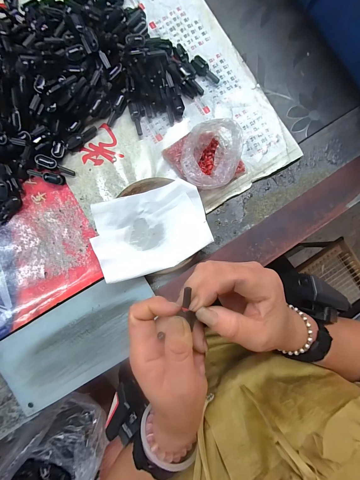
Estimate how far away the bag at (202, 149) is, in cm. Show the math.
Endpoints: (180, 176), (240, 128)
Real size ≈ 9.3 cm
Apparent size = √((240 − 180)² + (176 − 128)²) = 77 px
Focal length ≈ 220 px
Depth = focal length × real size ÷ apparent size = 220 × 9.3 ÷ 77 = 26.6 cm
